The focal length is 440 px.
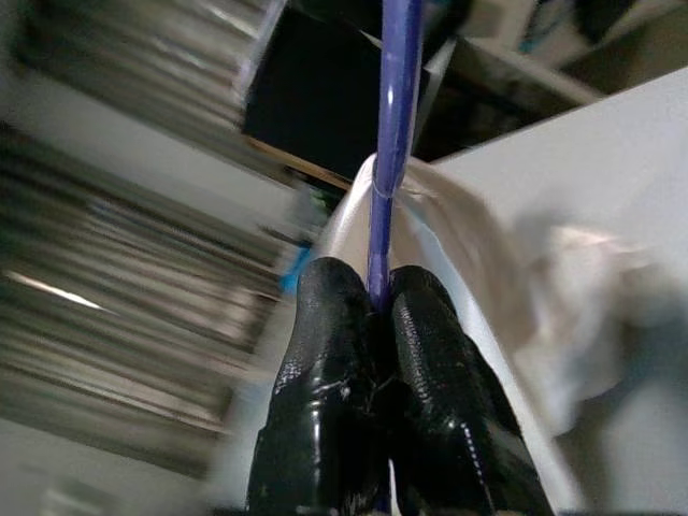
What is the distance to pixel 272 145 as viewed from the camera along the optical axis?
0.920 m

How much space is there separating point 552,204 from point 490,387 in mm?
329

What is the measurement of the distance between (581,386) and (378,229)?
21.8 cm

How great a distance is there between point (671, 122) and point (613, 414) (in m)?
0.182

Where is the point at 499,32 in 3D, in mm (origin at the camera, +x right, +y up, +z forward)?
(329, 463, 918)

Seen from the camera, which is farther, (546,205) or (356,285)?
(546,205)

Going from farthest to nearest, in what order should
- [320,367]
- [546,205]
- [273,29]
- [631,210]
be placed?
[273,29] → [546,205] → [631,210] → [320,367]

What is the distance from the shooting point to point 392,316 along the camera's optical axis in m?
0.078

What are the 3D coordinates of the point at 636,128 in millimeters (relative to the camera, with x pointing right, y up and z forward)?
(200, 84, 295)

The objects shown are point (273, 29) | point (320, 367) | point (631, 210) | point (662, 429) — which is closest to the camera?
point (320, 367)

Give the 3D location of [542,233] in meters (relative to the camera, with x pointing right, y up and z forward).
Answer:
(0.158, 0.014, 0.347)

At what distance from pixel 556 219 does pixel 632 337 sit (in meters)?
0.127

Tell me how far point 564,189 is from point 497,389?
0.326 meters

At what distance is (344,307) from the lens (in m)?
0.072

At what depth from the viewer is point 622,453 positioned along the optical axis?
0.709ft

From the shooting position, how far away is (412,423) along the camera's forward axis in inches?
2.38

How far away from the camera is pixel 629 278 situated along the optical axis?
24.7 centimetres

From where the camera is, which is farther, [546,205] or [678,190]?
[546,205]

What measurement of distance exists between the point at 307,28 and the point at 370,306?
95.3 centimetres

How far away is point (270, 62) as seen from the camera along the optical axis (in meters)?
0.901

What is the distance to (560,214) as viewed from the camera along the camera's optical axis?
1.099 ft

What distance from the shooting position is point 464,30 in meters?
0.907

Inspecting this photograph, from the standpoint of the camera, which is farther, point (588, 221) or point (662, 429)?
point (588, 221)
